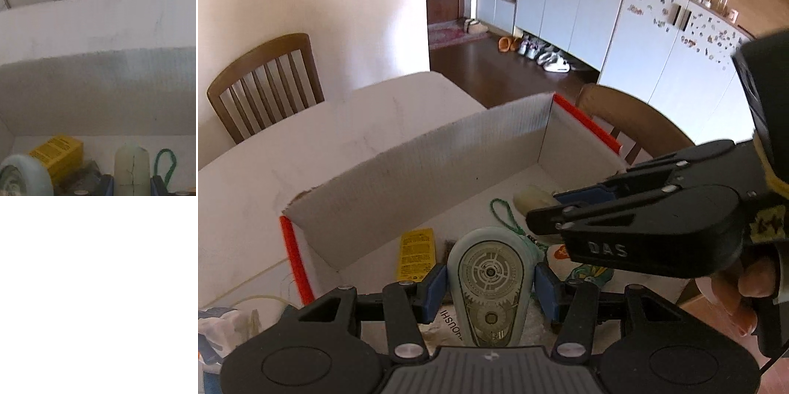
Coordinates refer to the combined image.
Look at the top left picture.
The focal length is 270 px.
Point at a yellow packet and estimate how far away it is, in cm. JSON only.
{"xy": [57, 154], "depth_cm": 24.0}
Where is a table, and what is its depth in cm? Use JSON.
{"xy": [109, 22], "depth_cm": 43.6}
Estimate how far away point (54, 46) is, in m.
0.423
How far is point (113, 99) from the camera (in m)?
0.248
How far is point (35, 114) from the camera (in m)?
0.276
